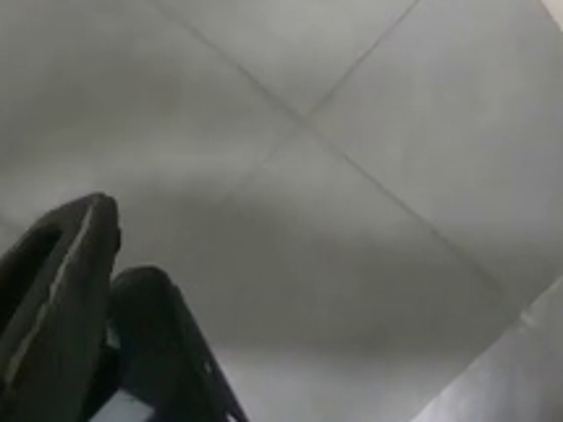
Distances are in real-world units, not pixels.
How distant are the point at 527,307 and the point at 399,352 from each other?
147 mm

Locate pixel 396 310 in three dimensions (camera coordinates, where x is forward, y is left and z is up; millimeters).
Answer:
(869, -120, -103)

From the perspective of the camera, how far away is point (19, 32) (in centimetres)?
60.7

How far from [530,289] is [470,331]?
0.259 ft

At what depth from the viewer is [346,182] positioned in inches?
30.15

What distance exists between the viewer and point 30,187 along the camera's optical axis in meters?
0.683

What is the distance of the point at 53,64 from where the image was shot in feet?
2.060

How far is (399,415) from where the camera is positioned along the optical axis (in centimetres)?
95.8

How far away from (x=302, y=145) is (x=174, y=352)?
9.17 inches

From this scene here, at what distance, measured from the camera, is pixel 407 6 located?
26.34 inches

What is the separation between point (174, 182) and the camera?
0.720m

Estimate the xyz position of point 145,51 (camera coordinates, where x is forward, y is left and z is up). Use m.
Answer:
(0.639, 0.096, 0.115)

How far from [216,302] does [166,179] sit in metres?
0.148

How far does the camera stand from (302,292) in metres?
0.827

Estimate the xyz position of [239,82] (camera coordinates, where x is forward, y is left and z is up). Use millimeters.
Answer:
(679, 30, 100)

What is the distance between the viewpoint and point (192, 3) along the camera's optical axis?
626 millimetres

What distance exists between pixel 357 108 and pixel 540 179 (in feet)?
0.695

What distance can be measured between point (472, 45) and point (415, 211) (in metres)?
0.173
